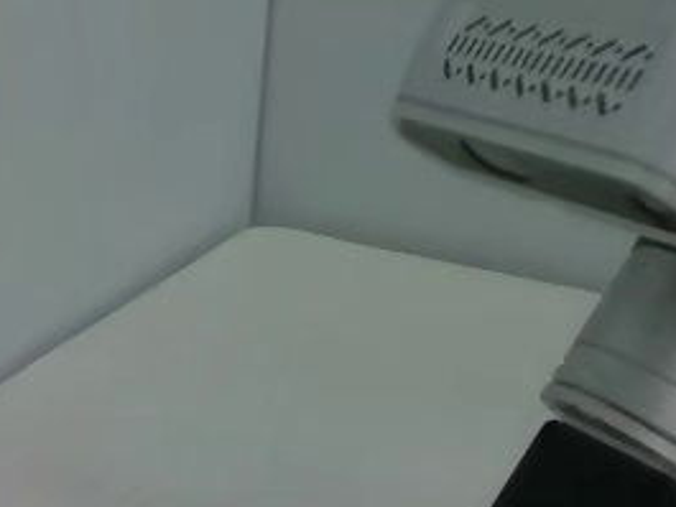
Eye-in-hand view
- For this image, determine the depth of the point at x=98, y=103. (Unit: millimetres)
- 770 mm
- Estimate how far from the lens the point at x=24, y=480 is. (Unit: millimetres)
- 650 mm
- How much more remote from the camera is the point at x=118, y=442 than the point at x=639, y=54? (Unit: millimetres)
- 377 mm
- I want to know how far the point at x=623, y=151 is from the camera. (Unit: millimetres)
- 308 mm
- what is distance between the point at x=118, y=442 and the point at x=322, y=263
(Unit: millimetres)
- 274 mm
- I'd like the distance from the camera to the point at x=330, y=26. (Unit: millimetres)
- 950 mm
